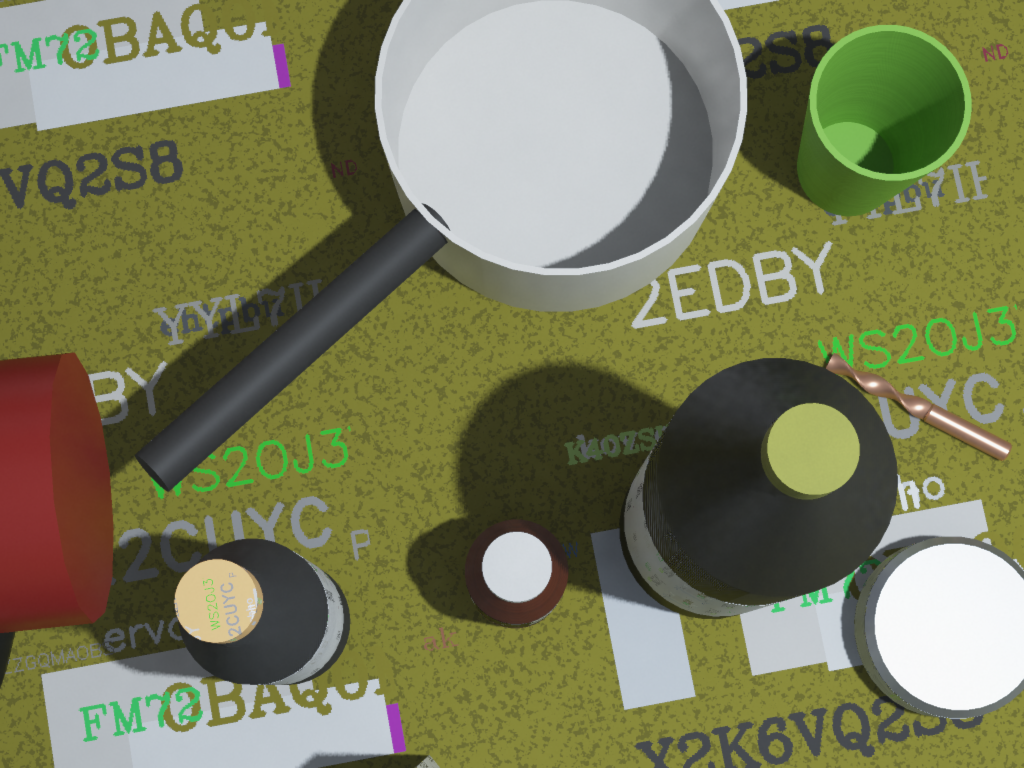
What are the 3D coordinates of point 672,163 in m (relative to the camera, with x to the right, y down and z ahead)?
(0.081, -0.111, 0.935)

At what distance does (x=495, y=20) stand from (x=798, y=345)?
8.89 inches

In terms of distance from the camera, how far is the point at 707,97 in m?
0.93

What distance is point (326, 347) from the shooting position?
82.1 cm

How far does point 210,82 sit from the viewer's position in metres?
0.94

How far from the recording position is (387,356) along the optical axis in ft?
3.03

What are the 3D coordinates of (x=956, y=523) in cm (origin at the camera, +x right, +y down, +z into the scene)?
(21.8, 6.8, 91.0)

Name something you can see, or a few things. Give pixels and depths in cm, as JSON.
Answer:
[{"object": "cup", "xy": [880, 118], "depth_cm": 92.4}]

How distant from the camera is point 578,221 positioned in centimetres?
93.0

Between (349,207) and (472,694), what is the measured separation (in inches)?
9.84

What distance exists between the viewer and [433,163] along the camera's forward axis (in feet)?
3.06

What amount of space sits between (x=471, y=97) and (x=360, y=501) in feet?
0.69

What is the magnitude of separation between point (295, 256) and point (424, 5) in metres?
0.14

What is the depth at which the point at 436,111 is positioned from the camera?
36.95 inches

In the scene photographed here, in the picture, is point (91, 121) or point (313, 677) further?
point (91, 121)

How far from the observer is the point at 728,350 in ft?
3.03

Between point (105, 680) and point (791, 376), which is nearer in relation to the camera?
point (791, 376)

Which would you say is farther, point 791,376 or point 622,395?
point 622,395
